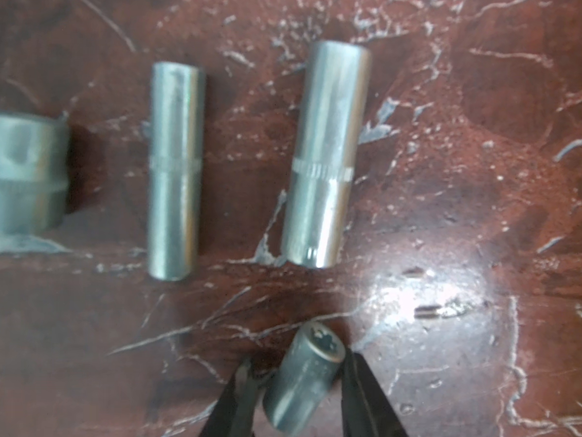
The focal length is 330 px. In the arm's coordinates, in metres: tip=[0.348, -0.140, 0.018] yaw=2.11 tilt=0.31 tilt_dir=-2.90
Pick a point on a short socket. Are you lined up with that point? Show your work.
Short socket: pixel (305, 376)
Going straight down, the gripper lands at: (301, 367)
Offset right in the image: about 0.000 m
Offset up in the image: about 0.004 m
Image right, in the arm's axes = (cos(yaw), sin(yaw)) = (cos(2.11), sin(2.11)) = (-0.513, 0.858)
Image up, in the arm's axes = (-sin(yaw), cos(yaw)) = (-0.858, -0.513)
Move = offset right * image right + offset up * image up = 0.000 * (-0.513, 0.858) + 0.004 * (-0.858, -0.513) = (-0.003, -0.002) m
New position = tip + move = (0.348, -0.140) + (-0.003, -0.002) = (0.345, -0.142) m
Length of the move = sqrt((-0.003)^2 + (-0.002)^2) = 0.004 m
Lined up (within 0.02 m)? 0.004 < 0.02, so yes
